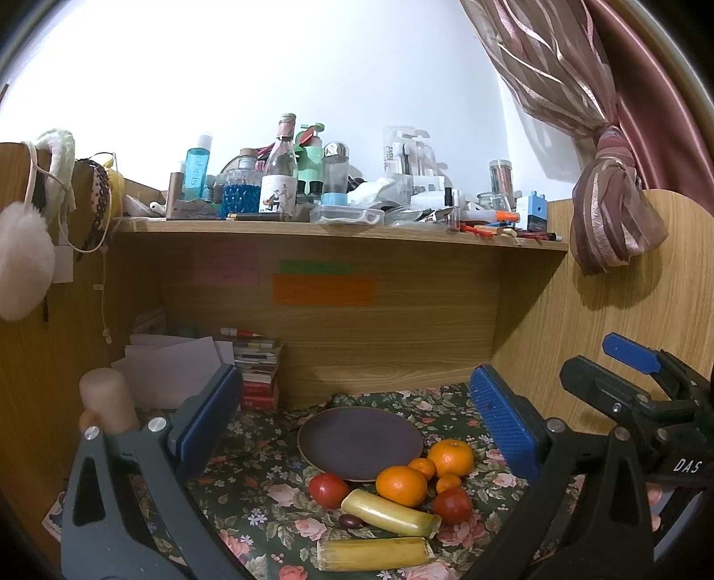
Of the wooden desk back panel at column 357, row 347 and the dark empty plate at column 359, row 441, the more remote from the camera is the wooden desk back panel.
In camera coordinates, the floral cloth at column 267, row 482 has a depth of 28.6 cm.
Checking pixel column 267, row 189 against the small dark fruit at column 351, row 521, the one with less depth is the small dark fruit at column 351, row 521.
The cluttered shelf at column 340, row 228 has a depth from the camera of 32.4 cm.
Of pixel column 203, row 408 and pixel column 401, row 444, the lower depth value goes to pixel column 203, row 408.
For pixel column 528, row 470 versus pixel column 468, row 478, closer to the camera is pixel column 528, row 470.
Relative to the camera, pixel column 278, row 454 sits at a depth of 35.0 cm.
